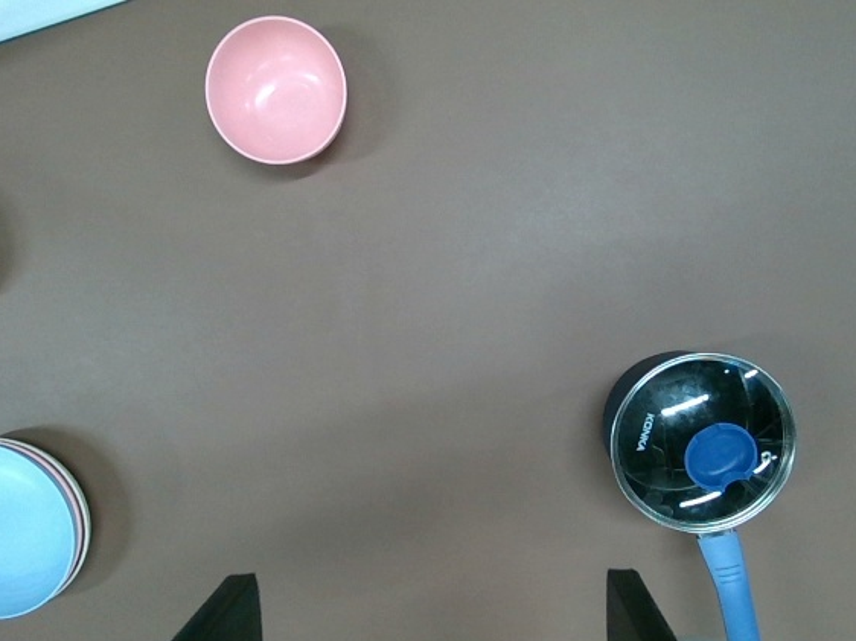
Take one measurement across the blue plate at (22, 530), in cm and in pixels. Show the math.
Physical size ≈ 15.8 cm
Opposite edges: (29, 460), (29, 611)
Size in the image = 611 - 460 = 151 px
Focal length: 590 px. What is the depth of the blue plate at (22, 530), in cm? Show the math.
Distance = focal length · physical size / size in the image = 590 · 15.8 / 151 = 61.7 cm
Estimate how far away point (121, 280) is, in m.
0.631
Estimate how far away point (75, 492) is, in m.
0.630
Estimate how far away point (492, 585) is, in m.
0.652
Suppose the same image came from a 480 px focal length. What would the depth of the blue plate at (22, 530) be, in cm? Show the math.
Distance = focal length · physical size / size in the image = 480 · 15.8 / 151 = 50.2 cm
